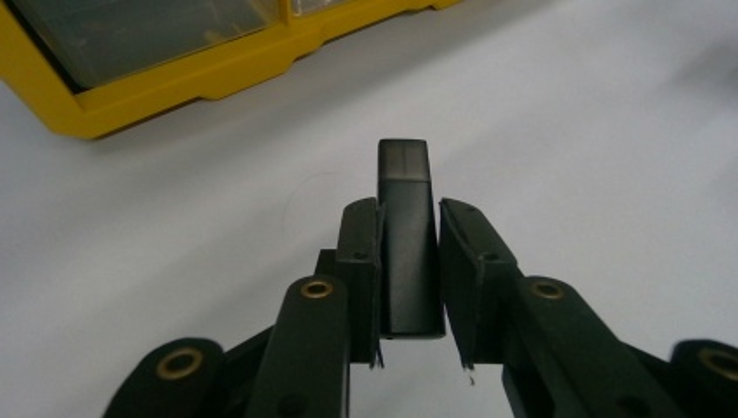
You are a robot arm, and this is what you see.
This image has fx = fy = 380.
### How far is the point at (77, 373) away from the small black block seen at (404, 235) (metres)?
0.147 m

### How far into the scene is the point at (274, 237), counting from the camera (metres)?
0.186 m

### whats closer to the camera the small black block seen at (404, 235) or the point at (77, 373)
the small black block seen at (404, 235)

### Which one is more distant from the lens: the point at (326, 300) or the point at (98, 202)?
the point at (98, 202)

### Work out how far the point at (145, 317) is from the point at (248, 380). Measure in metres.
0.121 m

### Tell me the distance between the camera and the point at (248, 380). Measure in metres.
0.066 m

### What distance separates the point at (67, 249) from the camera (metres)?
0.171 m

### What's the depth to the point at (145, 317) (metres)?
0.160 m

